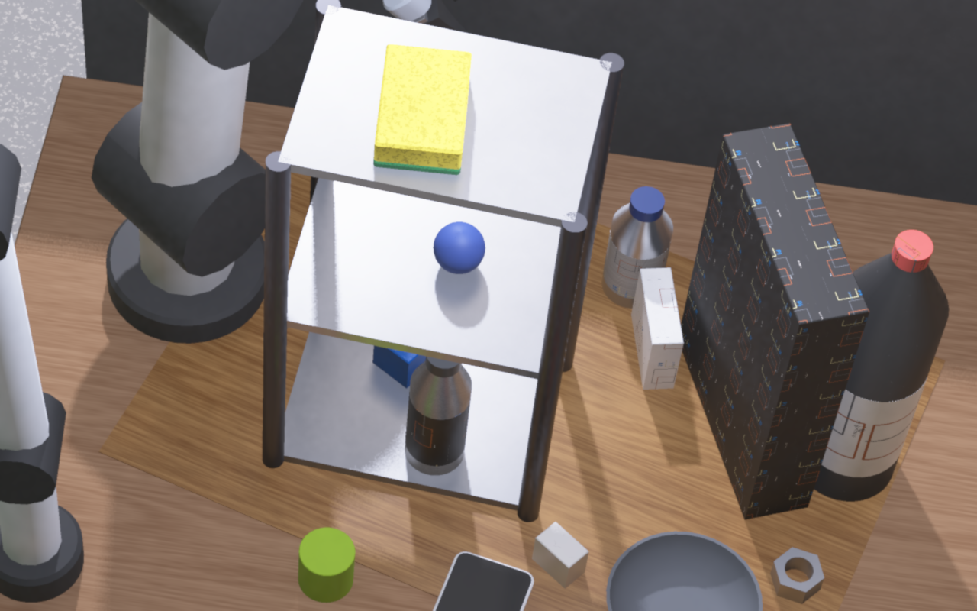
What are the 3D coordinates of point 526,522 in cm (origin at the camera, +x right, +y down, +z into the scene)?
(3.2, 18.5, 236.7)

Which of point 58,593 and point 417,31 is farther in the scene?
point 58,593

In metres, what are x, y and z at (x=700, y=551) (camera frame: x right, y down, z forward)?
(0.179, 0.208, 2.340)

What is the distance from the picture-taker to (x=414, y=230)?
2279 mm

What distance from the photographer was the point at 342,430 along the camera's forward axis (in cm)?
239.7

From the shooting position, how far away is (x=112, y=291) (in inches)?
96.39

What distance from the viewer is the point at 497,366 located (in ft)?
7.249

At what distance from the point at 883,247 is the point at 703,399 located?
0.848 feet

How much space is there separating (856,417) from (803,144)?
52.5 centimetres

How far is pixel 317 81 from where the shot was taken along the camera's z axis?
2104 millimetres

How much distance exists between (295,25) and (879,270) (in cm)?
75.4

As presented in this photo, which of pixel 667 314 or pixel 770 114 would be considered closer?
pixel 667 314

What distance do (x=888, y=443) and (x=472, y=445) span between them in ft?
1.170

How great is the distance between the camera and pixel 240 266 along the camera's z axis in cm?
246.1

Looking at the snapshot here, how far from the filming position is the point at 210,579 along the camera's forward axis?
7.589 feet

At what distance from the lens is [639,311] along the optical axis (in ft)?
8.070

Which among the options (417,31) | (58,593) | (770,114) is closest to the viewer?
(417,31)
